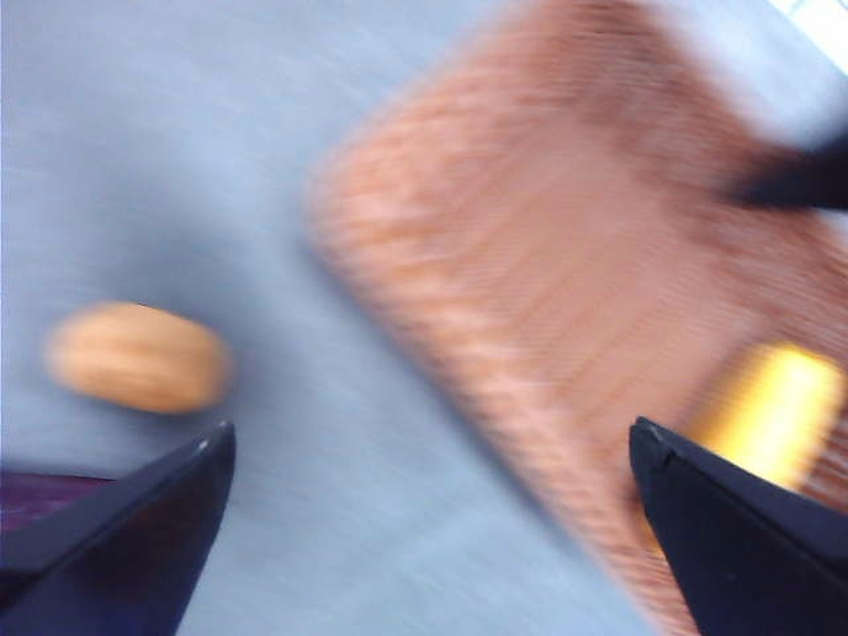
Prompt: Before grasping the rounded orange-brown potato, should you move the gripper right?
Response: no

Prompt: How far forward until the jaws are level with the rounded orange-brown potato (cm)? Roughly is fine. Write numbers in words.
Response: twenty centimetres

